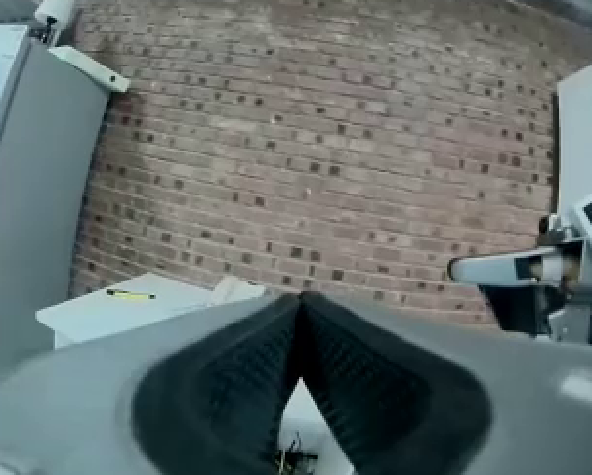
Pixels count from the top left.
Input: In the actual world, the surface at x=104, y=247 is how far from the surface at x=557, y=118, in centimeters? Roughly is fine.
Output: 226 centimeters
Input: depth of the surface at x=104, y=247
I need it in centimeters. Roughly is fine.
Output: 127 centimeters
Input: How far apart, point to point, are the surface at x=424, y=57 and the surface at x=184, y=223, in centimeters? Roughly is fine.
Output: 130 centimeters
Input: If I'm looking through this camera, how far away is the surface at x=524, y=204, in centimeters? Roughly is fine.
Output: 114 centimeters
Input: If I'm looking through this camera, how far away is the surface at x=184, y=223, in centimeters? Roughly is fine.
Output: 123 centimeters
